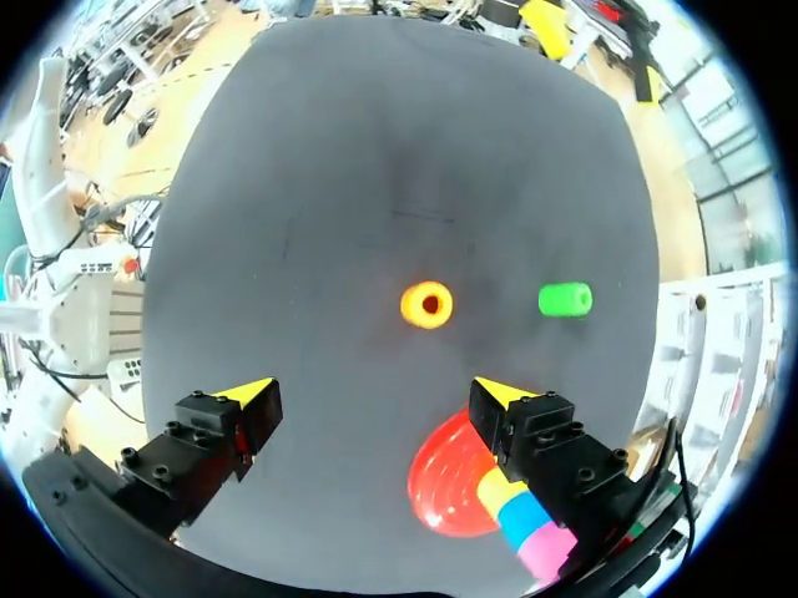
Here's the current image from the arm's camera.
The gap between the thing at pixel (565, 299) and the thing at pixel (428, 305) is 4 in.
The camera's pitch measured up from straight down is 3 deg.
